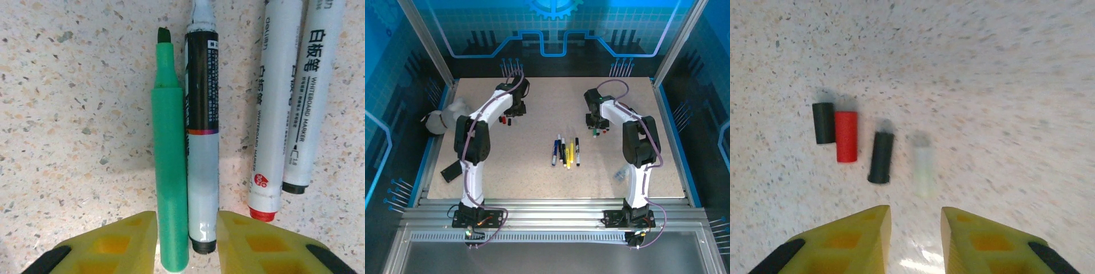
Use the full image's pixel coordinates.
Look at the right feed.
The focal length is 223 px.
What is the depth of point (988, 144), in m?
0.164
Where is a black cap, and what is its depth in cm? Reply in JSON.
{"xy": [822, 123], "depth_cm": 16.3}
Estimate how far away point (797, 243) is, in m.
0.062
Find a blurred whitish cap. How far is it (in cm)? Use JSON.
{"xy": [923, 171], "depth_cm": 17.1}
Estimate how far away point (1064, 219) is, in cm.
16.3
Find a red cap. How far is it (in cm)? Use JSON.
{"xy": [846, 136], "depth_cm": 16.1}
